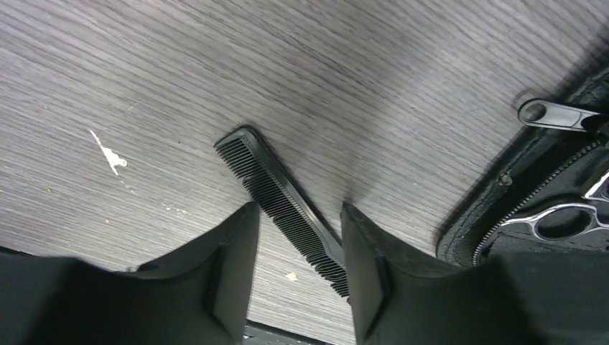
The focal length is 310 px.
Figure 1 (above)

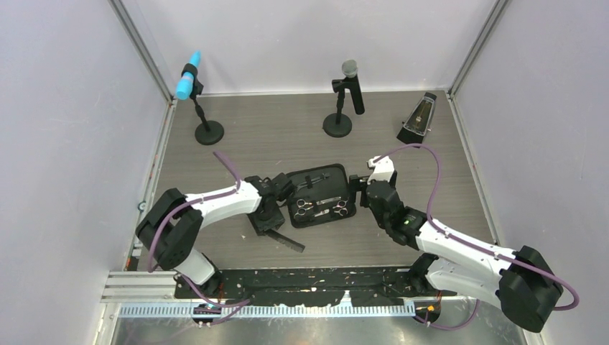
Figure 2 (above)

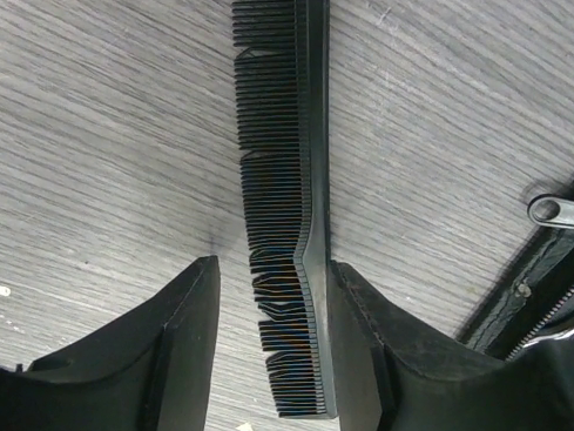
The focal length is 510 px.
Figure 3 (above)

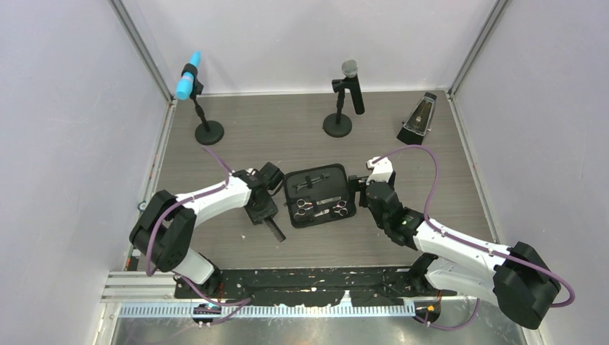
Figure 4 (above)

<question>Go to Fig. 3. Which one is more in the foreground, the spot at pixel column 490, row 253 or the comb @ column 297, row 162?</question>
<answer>The comb @ column 297, row 162 sits closer.</answer>
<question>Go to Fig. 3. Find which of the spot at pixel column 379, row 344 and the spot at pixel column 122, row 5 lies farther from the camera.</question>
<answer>The spot at pixel column 122, row 5 is more distant.</answer>
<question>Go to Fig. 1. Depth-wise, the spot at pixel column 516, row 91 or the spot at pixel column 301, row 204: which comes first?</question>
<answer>The spot at pixel column 516, row 91 is closest.</answer>
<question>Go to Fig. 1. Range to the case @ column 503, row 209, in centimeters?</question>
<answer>Somewhere near 12.9 cm.</answer>
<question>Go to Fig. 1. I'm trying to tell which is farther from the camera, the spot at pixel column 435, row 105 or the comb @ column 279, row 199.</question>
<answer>The more distant is the comb @ column 279, row 199.</answer>
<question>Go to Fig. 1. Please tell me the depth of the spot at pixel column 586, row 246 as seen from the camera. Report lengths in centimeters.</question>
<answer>15.2 cm, roughly.</answer>
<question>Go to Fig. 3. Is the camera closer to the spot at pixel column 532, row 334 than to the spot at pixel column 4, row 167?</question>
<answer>no</answer>
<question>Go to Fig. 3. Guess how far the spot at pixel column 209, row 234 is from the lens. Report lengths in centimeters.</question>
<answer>The depth is 15.0 cm.</answer>
